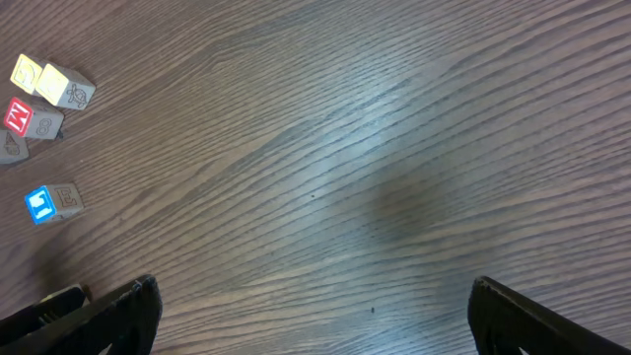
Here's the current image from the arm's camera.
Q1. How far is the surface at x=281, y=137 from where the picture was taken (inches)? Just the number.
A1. 11.2

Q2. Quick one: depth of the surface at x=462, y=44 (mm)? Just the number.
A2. 249

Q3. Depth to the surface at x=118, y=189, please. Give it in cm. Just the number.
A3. 32.5

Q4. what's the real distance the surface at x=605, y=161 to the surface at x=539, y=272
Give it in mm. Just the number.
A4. 95

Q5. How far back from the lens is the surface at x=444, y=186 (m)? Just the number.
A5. 0.258

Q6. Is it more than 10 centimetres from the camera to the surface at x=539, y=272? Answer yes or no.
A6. Yes

